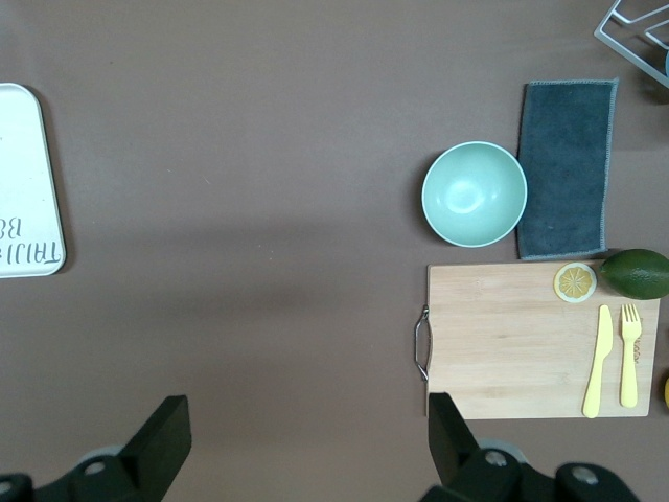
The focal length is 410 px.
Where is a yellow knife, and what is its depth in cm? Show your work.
Location: (604, 329)
Opposite edges: (590, 418), (609, 308)
Apparent size = sqrt((609 - 590)^2 + (418 - 308)^2) = 112 px
Physical size: about 16.9 cm
Depth = focal length * physical size / apparent size = 410 * 16.9 / 112 = 61.9 cm
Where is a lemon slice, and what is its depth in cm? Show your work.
Location: (575, 282)
Opposite edges: (554, 282), (596, 282)
Apparent size = 596 - 554 = 42 px
Physical size: about 5.9 cm
Depth = focal length * physical size / apparent size = 410 * 5.9 / 42 = 57.6 cm
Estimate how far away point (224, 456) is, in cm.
63.6
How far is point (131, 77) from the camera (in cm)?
54.3
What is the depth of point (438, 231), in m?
0.525
